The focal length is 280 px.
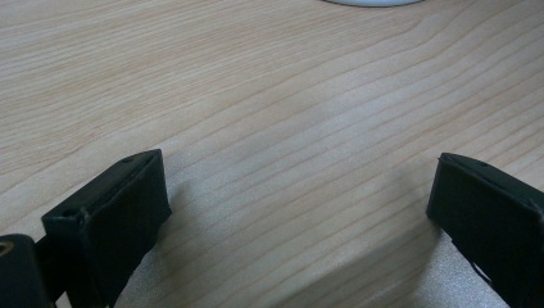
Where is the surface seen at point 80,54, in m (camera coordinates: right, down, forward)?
(-0.088, -0.046, 0.127)

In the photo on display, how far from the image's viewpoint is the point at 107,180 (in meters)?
0.065

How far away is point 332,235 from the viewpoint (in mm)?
94

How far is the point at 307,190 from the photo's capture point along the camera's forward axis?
0.328 ft

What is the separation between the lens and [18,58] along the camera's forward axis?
125 mm

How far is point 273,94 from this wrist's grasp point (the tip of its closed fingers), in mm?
34

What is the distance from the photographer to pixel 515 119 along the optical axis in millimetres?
114

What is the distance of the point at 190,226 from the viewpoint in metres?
0.095

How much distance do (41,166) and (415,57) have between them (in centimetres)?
16.2

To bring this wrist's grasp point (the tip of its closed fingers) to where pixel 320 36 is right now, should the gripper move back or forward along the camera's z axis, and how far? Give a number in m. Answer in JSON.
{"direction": "forward", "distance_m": 0.019}

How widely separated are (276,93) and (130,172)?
0.227ft

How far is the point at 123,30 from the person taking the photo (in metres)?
0.134

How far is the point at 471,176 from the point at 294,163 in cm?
5.5

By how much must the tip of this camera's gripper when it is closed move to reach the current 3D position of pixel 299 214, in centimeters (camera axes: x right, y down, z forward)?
(0.0, 1.4, -1.7)

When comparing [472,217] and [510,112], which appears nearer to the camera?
[472,217]

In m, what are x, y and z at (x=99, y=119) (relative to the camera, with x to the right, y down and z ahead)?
(-0.070, -0.014, 0.112)

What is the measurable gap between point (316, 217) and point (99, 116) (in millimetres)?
95

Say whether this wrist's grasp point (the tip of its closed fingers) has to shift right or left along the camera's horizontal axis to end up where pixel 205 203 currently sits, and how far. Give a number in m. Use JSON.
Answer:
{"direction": "left", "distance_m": 0.033}

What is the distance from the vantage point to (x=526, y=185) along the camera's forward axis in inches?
2.37

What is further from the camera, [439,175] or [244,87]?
[244,87]

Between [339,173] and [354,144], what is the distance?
0.014 metres

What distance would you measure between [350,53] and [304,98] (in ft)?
0.111

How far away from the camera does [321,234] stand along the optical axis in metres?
0.094

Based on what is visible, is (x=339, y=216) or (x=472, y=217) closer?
(x=472, y=217)

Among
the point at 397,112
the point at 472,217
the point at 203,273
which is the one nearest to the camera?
the point at 472,217

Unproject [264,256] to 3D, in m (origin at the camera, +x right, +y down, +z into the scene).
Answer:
(-0.002, 0.033, 0.091)

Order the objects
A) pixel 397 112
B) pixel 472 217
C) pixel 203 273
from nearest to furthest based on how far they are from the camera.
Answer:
pixel 472 217 → pixel 203 273 → pixel 397 112
